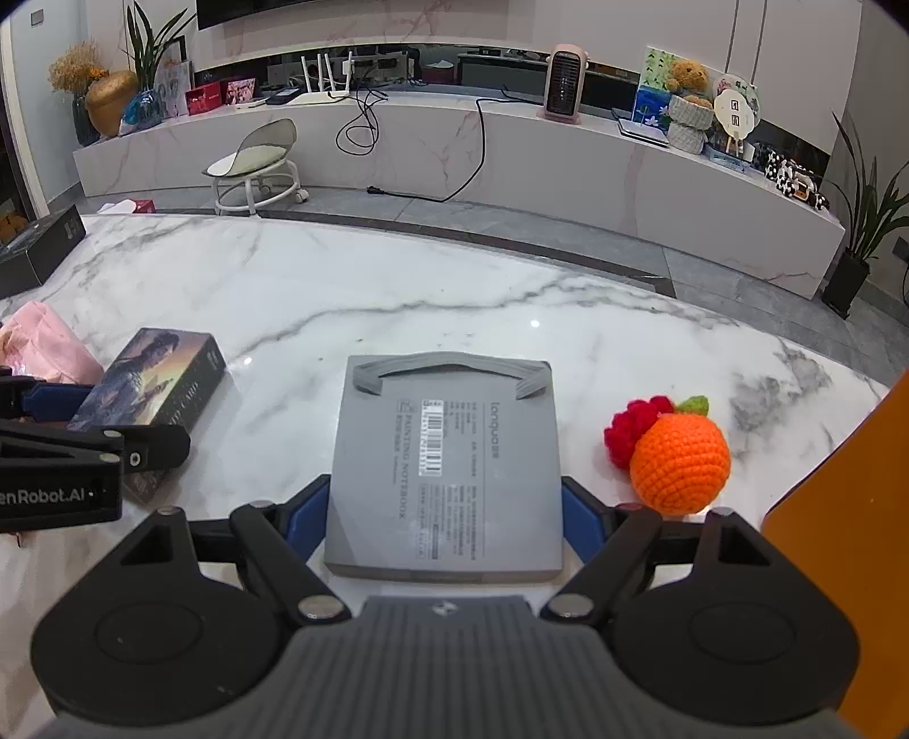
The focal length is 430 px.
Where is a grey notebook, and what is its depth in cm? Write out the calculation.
Position in the image: (449, 455)
Endpoints: (332, 464), (560, 469)
Apparent size = sqrt((560 - 332)^2 + (469 - 464)^2) = 228 px
Actual size ≈ 7.0 cm
Distance from the camera = focal length * actual size / apparent size = 430 * 7.0 / 228 = 13.2 cm
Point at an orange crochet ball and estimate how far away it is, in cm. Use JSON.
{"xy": [676, 455], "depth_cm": 13.9}
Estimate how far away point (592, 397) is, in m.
0.202
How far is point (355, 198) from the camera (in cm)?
125.8
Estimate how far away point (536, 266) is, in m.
0.276
